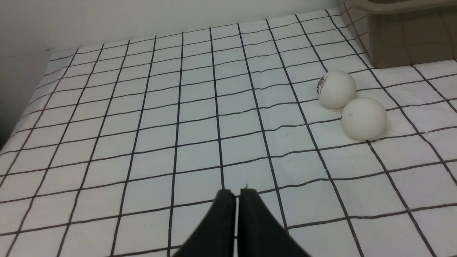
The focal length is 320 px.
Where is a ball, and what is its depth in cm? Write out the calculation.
Position in the image: (337, 83)
Opposite edges: (317, 89), (355, 89)
Size in the image = 355 - 317 = 38 px
Actual size: about 4.0 cm
Depth = focal length * actual size / size in the image = 320 * 4.0 / 38 = 33.7 cm
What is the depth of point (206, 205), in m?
0.298
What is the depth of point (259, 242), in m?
0.080
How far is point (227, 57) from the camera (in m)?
0.484
